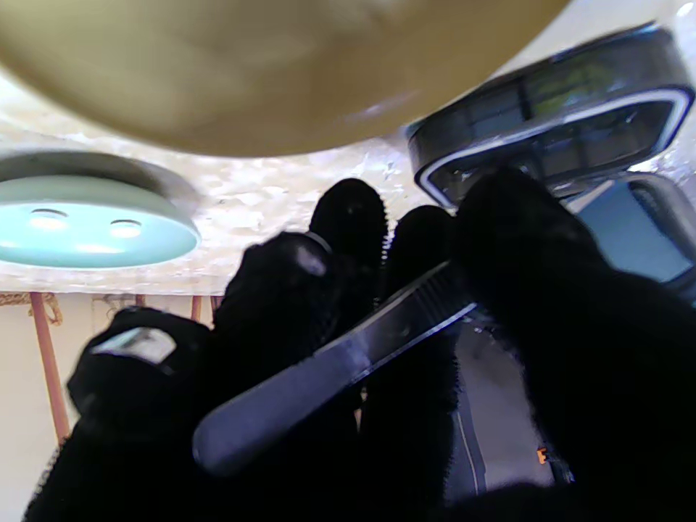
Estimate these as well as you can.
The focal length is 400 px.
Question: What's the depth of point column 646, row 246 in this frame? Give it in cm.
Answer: ~14.6 cm

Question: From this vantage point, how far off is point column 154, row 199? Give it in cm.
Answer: ~14.3 cm

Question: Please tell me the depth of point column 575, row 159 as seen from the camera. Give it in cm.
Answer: ~15.0 cm

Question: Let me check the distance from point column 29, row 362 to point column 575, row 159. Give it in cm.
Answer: ~44.0 cm

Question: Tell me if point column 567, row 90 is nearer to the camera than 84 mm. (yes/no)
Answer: No

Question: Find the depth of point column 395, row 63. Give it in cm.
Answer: ~9.2 cm

